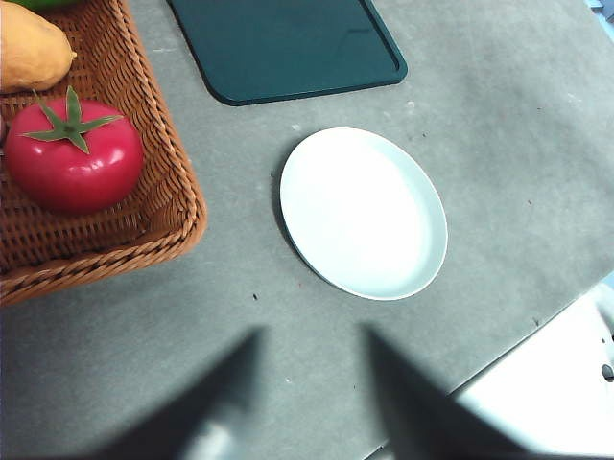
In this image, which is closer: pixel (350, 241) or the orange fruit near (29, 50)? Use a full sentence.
Comparing how far pixel (350, 241) and the orange fruit near (29, 50) are from the camera, the nearer is the orange fruit near (29, 50).

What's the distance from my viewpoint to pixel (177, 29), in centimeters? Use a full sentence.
Pixel (177, 29) is at a depth of 44.3 centimeters.

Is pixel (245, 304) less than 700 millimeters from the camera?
Yep.

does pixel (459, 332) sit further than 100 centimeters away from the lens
Nope.

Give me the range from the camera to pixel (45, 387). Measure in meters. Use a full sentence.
Measured from the camera, pixel (45, 387) is 0.285 meters away.

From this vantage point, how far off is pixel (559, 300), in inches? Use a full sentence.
Pixel (559, 300) sits 20.1 inches from the camera.

